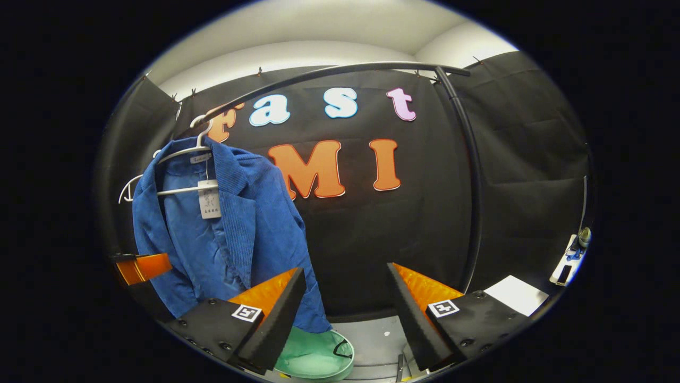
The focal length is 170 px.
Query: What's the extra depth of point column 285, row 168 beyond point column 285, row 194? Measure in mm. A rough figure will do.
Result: 429 mm
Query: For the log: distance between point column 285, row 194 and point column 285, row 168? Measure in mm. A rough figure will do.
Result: 479 mm
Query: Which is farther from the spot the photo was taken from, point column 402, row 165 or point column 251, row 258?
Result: point column 402, row 165
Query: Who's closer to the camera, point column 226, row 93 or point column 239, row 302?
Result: point column 239, row 302
